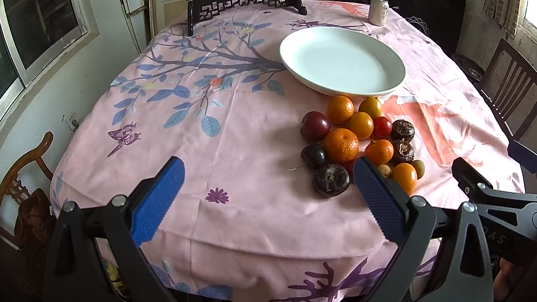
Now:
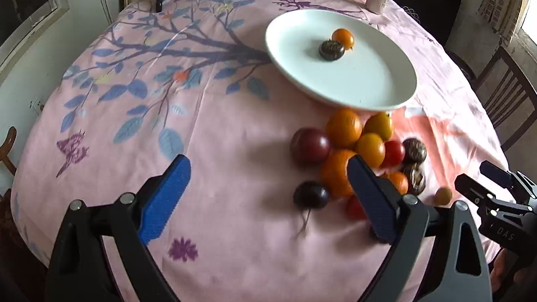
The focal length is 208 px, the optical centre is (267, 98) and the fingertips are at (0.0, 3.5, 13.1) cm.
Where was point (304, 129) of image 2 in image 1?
[310, 113]
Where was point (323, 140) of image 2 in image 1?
[325, 121]
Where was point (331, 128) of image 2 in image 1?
[330, 109]
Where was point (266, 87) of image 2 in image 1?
[282, 86]
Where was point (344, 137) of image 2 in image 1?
[340, 115]
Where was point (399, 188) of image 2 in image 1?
[384, 152]
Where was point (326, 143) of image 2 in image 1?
[327, 123]
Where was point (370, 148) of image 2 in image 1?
[360, 122]
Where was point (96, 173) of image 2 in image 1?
[148, 149]
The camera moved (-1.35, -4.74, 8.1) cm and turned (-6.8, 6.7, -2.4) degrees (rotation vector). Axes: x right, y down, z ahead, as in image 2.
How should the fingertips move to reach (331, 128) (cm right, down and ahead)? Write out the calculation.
Same point in image 1: (330, 109)
Lens distortion: small
Corrected for the turn = (330, 109) rotated by (6.8, -6.7, 2.4) degrees = (304, 86)
Parallax in y = 86 - 128 = -42 px
Pixels from centre = 86 - 98 = -12 px
Depth = (focal length × move down - pixels from centre × move ahead) / parallax = (208 × (-4.74) - (-12) × 8.1) / (-42) = (-985.92 - (-97.2)) / (-42) = -888.72 / (-42) = 21.2 cm
Right of the camera ≈ 6.8 cm
Down from the camera ≈ 3.3 cm
From the fingertips = (right, down, depth) - fingertips = (6.8, 3.3, 21.2) - (0.0, 3.5, 13.1) = (6.8, -0.2, 8.1) cm
Between the fingers? no
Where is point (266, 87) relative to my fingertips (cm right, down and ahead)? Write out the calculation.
Same point in image 1: (282, 86)
Lens distortion: small
Corrected for the turn = (282, 86) rotated by (6.8, -6.7, 2.4) degrees = (259, 61)
Parallax in y = 61 - 87 = -26 px
Pixels from centre = 61 - 98 = -37 px
Depth = (focal length × move down - pixels from centre × move ahead) / parallax = (208 × (-4.74) - (-37) × 8.1) / (-26) = (-985.92 - (-299.7)) / (-26) = -686.22 / (-26) = 26.4 cm
Right of the camera = (x - centre x) × depth / focal length = (266 - 267) × 26.4 / 208 = -0.1 cm
Down from the camera = (y - centre y) × depth / focal length = (87 - 98) × 26.4 / 208 = -1.4 cm
From the fingertips = (right, down, depth) - fingertips = (-0.1, -1.4, 26.4) - (0.0, 3.5, 13.1) = (-0.1, -4.9, 13.3) cm
Between the fingers? no
